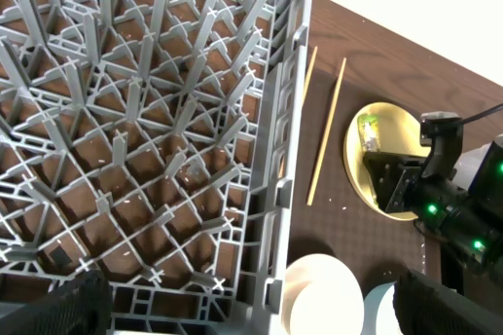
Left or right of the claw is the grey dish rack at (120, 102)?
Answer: left
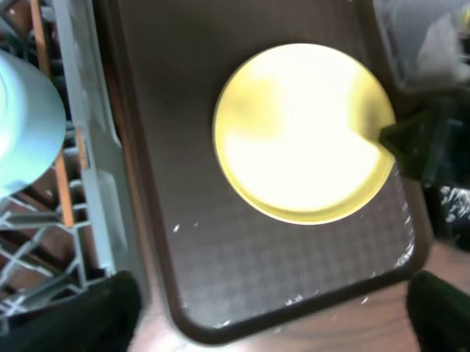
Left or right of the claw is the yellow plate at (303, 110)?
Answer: right
